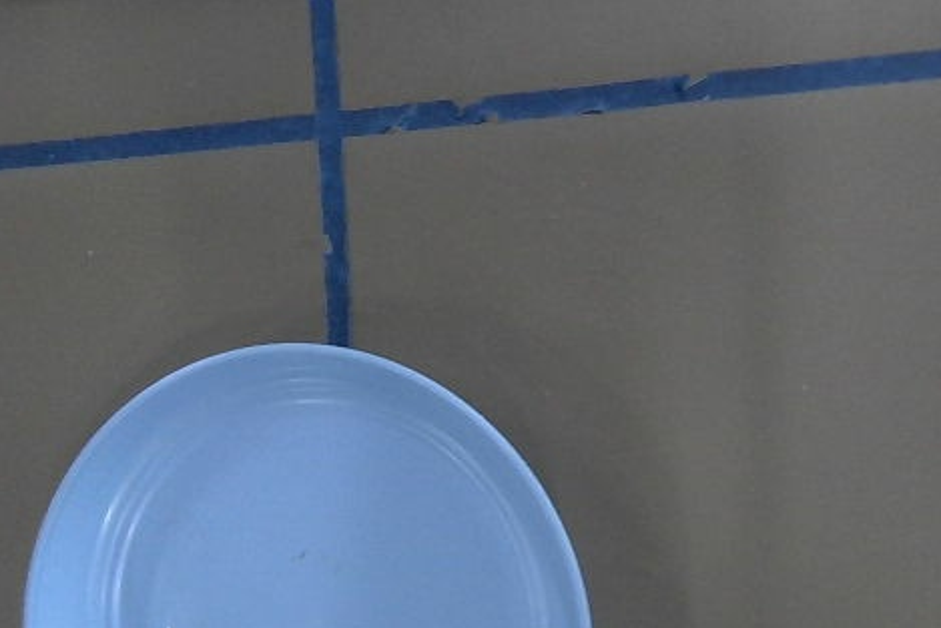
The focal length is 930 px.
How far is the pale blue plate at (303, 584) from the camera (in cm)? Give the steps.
Real span ≈ 19.4 cm
Opposite edges: (31, 569), (576, 569)
Span in pixels = 576 - 31 = 545 px
Depth = focal length * real span / span in pixels = 930 * 19.4 / 545 = 33.1 cm
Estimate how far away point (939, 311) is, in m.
0.31
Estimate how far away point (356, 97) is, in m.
0.34
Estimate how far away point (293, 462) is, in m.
0.34
